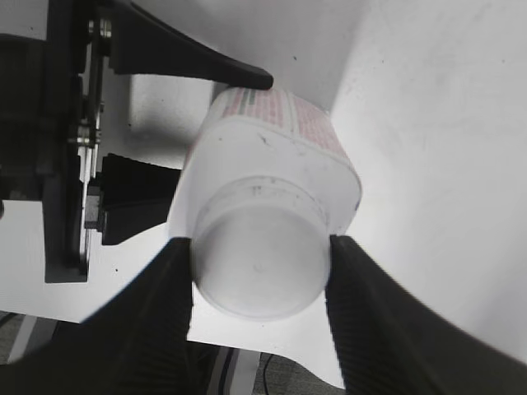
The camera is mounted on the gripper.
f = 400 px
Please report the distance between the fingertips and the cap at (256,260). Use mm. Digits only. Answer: 12
